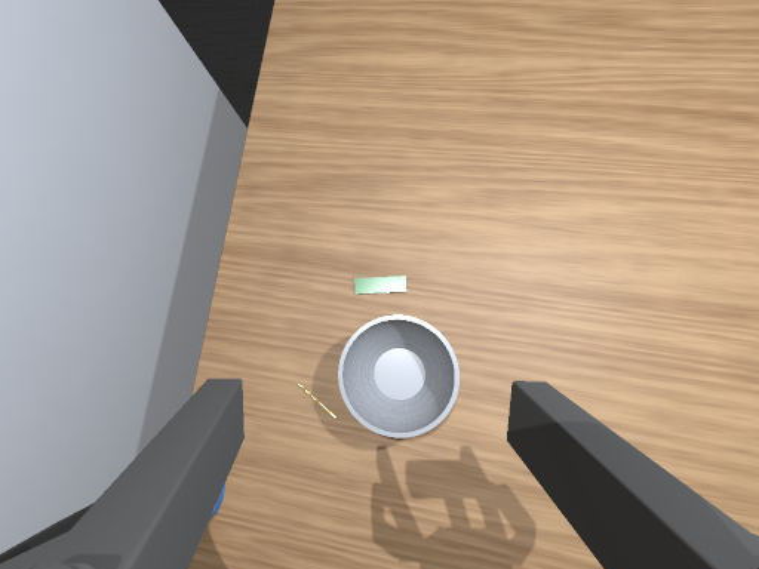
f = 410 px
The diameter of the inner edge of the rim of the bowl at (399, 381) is 0.112 m.
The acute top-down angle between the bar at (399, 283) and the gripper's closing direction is 2°.
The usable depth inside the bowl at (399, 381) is 0.060 m.
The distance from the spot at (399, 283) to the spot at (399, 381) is 0.115 m.
